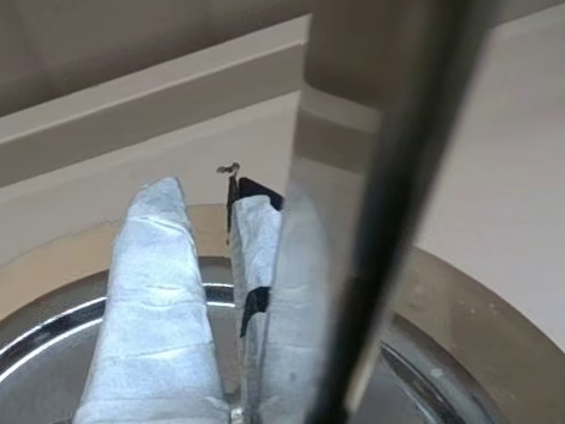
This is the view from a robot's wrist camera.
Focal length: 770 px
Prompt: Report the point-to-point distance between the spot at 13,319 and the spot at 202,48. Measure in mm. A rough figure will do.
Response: 141 millimeters.

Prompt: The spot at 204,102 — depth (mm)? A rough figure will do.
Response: 327 millimeters.

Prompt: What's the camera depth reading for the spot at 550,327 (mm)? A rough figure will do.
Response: 283 millimeters.

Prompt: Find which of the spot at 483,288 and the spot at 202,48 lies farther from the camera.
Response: The spot at 202,48.

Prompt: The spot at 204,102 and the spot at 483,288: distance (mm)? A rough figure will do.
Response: 133 millimeters.

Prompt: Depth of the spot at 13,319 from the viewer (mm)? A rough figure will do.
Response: 290 millimeters.

